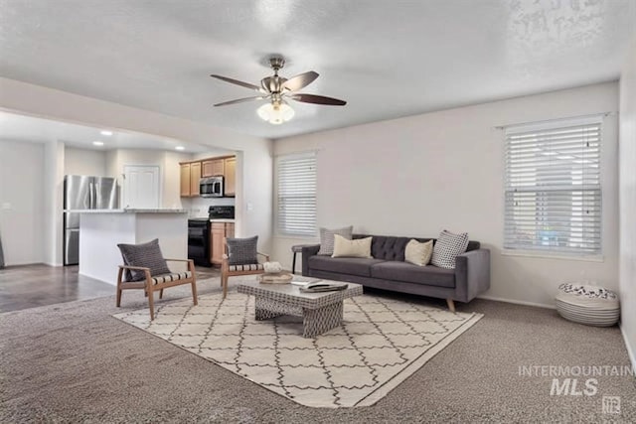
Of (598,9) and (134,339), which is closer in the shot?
(598,9)

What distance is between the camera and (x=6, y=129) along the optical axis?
6.13 m

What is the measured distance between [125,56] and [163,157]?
5.41 m

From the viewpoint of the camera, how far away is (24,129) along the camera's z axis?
6.16m

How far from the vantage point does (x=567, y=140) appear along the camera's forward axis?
409 cm

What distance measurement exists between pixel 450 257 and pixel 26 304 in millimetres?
4966

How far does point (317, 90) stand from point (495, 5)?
2.12 metres

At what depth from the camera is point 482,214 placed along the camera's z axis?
4637mm

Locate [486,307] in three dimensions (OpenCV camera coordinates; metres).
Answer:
(1.97, 1.12, 4.24)

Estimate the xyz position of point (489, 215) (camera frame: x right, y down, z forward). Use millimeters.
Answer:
(2170, 50, 4582)

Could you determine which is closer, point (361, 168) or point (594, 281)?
point (594, 281)

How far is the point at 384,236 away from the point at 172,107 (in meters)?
3.45

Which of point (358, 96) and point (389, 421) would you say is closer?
point (389, 421)

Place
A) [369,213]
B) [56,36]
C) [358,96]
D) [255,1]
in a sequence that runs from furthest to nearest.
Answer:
[369,213] → [358,96] → [56,36] → [255,1]

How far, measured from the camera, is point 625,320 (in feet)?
10.3

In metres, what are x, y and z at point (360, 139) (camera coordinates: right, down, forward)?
(0.68, -1.17, 5.83)

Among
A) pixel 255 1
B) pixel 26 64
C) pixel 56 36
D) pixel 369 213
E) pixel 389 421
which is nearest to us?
pixel 389 421

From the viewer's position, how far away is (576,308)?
357 cm

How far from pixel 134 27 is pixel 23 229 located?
6557mm

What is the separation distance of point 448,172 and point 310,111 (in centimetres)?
206

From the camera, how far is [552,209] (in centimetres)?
417

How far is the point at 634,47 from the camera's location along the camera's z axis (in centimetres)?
269

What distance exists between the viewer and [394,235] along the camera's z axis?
17.8 ft
